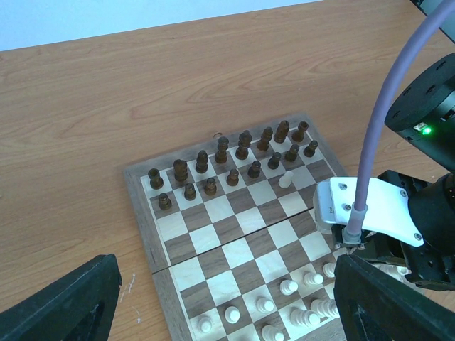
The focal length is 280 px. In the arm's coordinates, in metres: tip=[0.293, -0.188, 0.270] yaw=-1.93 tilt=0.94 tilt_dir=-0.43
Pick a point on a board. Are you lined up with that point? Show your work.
Board: at (222, 249)
Going straight down, the gripper lands at: (206, 306)
Error right in the image: about 0.017 m
Error up in the image: about 0.062 m
Image right, in the arm's axes = (cos(yaw), sin(yaw)) = (cos(-1.93), sin(-1.93)) = (-0.352, -0.936)
Image up, in the arm's axes = (-sin(yaw), cos(yaw)) = (0.936, -0.352)
Move = error right * image right + error up * image up = 0.017 * (-0.352, -0.936) + 0.062 * (0.936, -0.352) = (0.052, -0.038) m
Target = tip + move = (0.293, -0.188) + (0.052, -0.038) = (0.345, -0.226) m
Length of the move = sqrt(0.052^2 + (-0.038)^2) = 0.064 m
Lined up (within 0.02 m)? 0.064 >= 0.02, so no
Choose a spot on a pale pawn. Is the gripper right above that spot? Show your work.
Pale pawn: at (288, 287)
Going straight down, the gripper lands at: (206, 306)
Error right in the image: about 0.090 m
Error up in the image: about 0.020 m
Image right, in the arm's axes = (cos(yaw), sin(yaw)) = (cos(-1.93), sin(-1.93)) = (-0.352, -0.936)
Image up, in the arm's axes = (-sin(yaw), cos(yaw)) = (0.936, -0.352)
Move = error right * image right + error up * image up = 0.090 * (-0.352, -0.936) + 0.020 * (0.936, -0.352) = (-0.013, -0.091) m
Target = tip + move = (0.293, -0.188) + (-0.013, -0.091) = (0.280, -0.279) m
Length of the move = sqrt((-0.013)^2 + (-0.091)^2) = 0.092 m
Lined up (within 0.02 m)? 0.092 >= 0.02, so no
